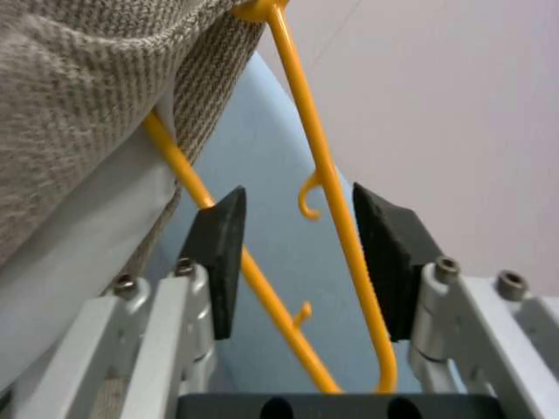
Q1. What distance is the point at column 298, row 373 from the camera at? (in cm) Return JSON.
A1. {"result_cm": 55.6}

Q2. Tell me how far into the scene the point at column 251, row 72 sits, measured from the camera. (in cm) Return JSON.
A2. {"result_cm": 61.2}

